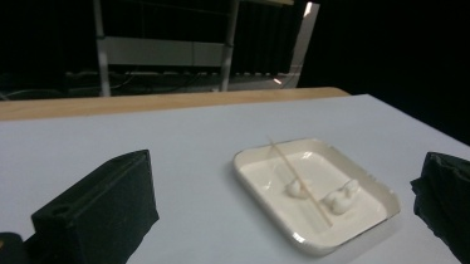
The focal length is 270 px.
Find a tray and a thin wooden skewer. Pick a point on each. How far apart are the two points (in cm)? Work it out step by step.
Tray: pixel (326, 201), depth ≈ 29.1 cm
Thin wooden skewer: pixel (308, 191), depth ≈ 30.1 cm
Gap across the image ≈ 1.9 cm
Depth gap = 30.1 - 29.1 = 1.0 cm
Total distance = sqrt(gap across the image^2 + depth gap^2) = sqrt(1.9^2 + 1.0^2) = 2.1 cm
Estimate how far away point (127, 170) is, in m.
0.07
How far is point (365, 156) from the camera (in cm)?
40.6
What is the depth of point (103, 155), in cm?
29.0
